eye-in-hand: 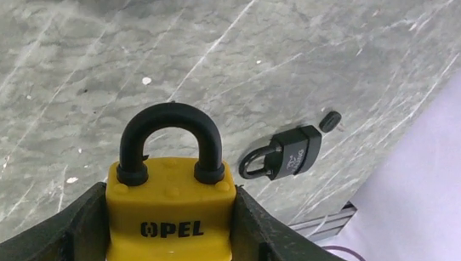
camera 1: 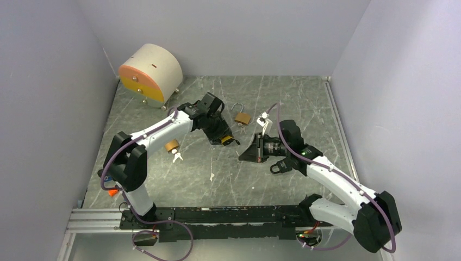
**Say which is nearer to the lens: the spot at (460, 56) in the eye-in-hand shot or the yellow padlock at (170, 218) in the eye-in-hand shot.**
the yellow padlock at (170, 218) in the eye-in-hand shot

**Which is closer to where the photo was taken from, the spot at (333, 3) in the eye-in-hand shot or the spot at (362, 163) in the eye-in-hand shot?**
the spot at (333, 3) in the eye-in-hand shot

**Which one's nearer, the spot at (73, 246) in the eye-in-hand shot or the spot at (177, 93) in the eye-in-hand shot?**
the spot at (73, 246) in the eye-in-hand shot

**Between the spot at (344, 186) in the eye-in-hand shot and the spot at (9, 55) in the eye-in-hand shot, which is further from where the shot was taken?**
the spot at (344, 186) in the eye-in-hand shot

